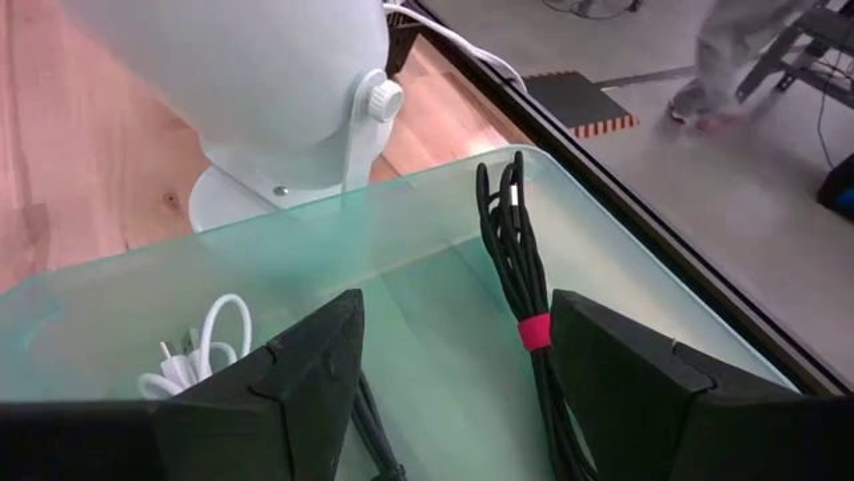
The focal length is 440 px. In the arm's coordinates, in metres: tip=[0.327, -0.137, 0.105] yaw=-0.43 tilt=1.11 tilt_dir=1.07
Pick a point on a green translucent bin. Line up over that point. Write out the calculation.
Green translucent bin: at (383, 239)
Spot straight below the gripper: (412, 454)
Gap right in the picture ≈ -0.021 m
Gap up in the picture ≈ 0.107 m
Picture right, in the arm's axes = (cos(yaw), sin(yaw)) = (cos(-0.43), sin(-0.43)) = (0.909, -0.417)
Picture up, in the arm's axes = (-sin(yaw), cos(yaw)) = (0.417, 0.909)
Move = gap right × picture right + gap up × picture up = -0.021 × (0.909, -0.417) + 0.107 × (0.417, 0.909) = (0.026, 0.106) m
New position = tip + move = (0.327, -0.137) + (0.026, 0.106) = (0.353, -0.031) m
Distance to move = √(0.026² + 0.106²) = 0.109 m
Lined up already (within 0.02 m)? 0.109 ≥ 0.02, so no
